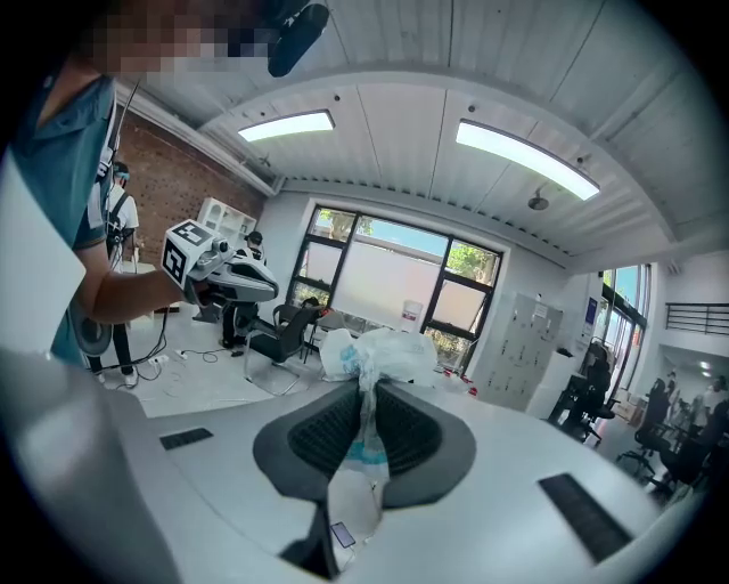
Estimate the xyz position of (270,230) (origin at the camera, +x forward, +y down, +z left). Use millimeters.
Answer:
(3539, -1425, 2156)

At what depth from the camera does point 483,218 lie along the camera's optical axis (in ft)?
8.085

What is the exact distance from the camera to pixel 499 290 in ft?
8.359

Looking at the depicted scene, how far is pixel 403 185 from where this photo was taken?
8.310ft

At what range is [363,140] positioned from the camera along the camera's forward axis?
177.0cm

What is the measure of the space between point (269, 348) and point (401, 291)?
7.831 feet

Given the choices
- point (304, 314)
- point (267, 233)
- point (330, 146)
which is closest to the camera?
point (304, 314)

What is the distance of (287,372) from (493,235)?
12.926 ft

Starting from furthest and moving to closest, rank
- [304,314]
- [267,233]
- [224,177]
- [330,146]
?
[267,233] → [224,177] → [330,146] → [304,314]

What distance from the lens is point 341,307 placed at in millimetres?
3446

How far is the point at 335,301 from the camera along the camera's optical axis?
3472mm

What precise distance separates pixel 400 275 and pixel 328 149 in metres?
2.430

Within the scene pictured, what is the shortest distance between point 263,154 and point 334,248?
91.25 inches

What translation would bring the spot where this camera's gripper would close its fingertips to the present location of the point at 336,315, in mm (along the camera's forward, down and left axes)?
(2947, 346, 498)

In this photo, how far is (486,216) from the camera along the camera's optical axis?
7.984 feet

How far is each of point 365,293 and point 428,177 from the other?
2.264m

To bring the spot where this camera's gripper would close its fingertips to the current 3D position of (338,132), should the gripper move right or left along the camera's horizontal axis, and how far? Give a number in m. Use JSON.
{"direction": "left", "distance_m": 0.320}

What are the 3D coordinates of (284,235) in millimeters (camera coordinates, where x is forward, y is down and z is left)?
(3461, -1259, 1757)

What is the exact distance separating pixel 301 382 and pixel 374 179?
332.1cm

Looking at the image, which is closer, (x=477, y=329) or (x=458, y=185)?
(x=458, y=185)

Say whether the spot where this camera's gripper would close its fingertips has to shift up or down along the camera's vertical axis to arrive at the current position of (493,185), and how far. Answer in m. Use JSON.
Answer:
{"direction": "up", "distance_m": 1.434}

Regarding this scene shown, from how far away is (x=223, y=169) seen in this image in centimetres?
229.8

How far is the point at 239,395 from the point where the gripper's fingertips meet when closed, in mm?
2112

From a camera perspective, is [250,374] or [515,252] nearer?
[250,374]

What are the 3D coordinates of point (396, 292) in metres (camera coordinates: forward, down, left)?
(3.218, -0.011, -0.609)

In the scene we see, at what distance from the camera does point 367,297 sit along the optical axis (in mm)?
3337

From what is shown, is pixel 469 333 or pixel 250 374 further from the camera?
pixel 469 333
